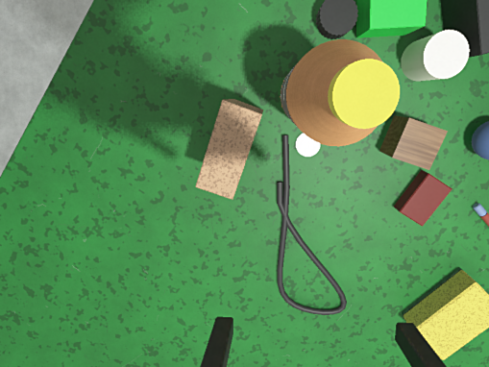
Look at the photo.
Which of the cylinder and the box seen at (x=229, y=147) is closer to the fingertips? The box
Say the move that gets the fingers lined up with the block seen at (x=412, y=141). Right: 11.4cm and up: 7.4cm
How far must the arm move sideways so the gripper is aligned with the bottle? Right: 1.7cm
